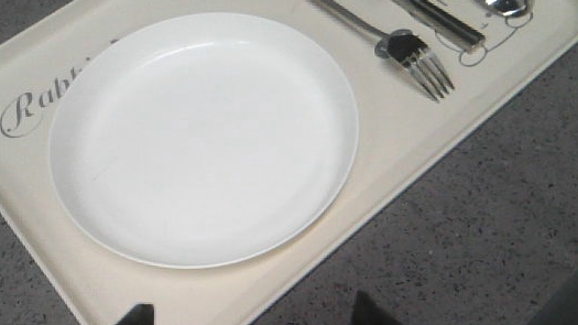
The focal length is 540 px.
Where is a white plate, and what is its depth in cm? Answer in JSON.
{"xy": [204, 139], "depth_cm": 33.8}
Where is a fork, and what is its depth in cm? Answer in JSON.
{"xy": [399, 45], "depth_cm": 34.5}
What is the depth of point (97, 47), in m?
0.387
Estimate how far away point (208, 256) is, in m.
0.300
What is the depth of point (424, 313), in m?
0.278
